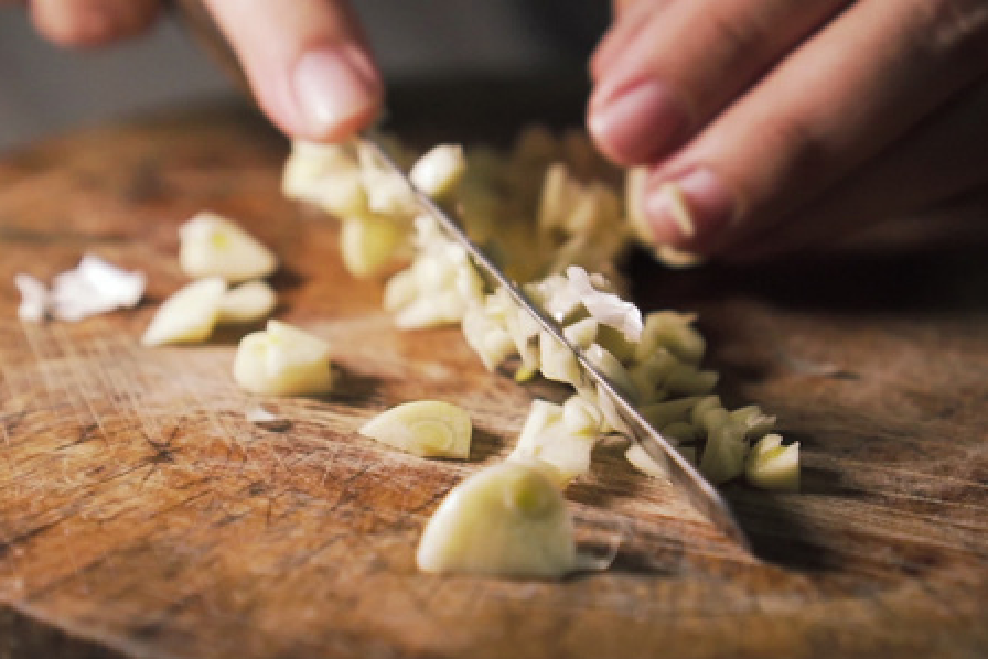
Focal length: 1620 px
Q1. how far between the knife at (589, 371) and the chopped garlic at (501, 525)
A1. 40 millimetres.

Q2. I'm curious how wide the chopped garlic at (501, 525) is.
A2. 20 millimetres.

